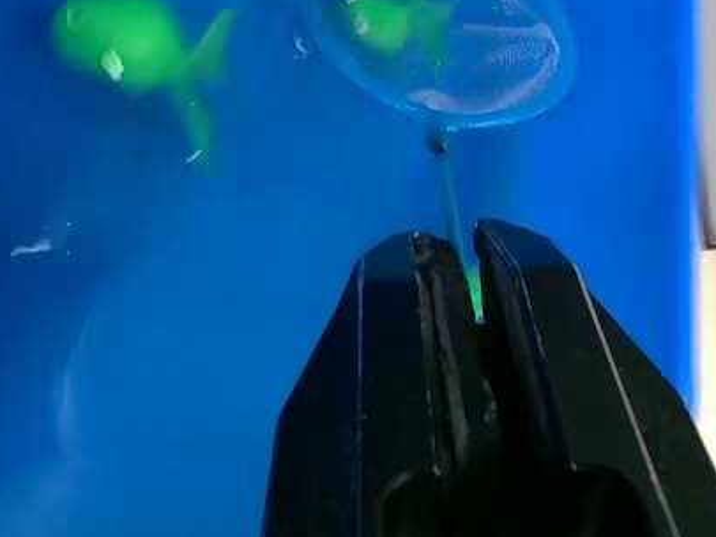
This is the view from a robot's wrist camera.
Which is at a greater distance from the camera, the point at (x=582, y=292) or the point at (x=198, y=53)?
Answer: The point at (x=198, y=53).
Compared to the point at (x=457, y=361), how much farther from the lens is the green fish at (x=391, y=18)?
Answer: About 10.5 cm.
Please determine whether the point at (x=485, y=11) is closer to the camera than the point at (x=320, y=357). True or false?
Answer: False.
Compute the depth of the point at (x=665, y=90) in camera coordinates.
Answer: About 19.9 cm.
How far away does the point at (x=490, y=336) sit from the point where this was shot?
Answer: About 7.3 cm.
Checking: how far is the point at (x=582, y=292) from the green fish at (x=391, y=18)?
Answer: About 12.1 cm.
